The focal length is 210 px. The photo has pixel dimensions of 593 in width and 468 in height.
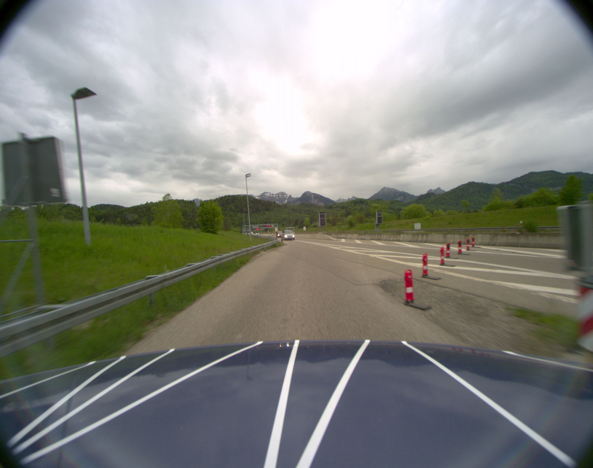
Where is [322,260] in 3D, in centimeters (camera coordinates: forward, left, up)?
(1156, -135, -133)

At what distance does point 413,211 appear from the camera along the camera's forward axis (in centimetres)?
6312

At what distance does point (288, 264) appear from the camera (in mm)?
10991

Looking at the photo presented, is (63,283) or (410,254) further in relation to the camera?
(410,254)

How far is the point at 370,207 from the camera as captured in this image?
64667 mm

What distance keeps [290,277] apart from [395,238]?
19816 millimetres

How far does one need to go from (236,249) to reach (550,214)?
44.2 meters

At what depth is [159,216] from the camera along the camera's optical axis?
3939 cm

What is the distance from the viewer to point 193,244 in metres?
16.3

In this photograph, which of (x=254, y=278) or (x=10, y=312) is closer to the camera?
(x=10, y=312)

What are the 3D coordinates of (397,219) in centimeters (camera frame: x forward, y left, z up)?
(6136, -2949, 490)

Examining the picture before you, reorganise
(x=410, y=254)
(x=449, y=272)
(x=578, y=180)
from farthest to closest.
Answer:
1. (x=578, y=180)
2. (x=410, y=254)
3. (x=449, y=272)

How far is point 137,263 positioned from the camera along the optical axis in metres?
8.02

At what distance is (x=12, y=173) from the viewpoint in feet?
10.2

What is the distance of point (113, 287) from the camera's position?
5.51 meters

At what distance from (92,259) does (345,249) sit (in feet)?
48.3

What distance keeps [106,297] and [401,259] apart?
37.1 ft

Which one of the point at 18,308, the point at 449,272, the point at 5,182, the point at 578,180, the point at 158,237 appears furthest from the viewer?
the point at 578,180

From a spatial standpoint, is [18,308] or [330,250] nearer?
[18,308]

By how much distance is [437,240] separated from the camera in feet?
61.1

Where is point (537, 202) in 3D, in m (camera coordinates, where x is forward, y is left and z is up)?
(40.38, -46.49, 6.64)

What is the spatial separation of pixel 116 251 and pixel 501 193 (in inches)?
2682

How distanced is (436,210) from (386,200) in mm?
18556
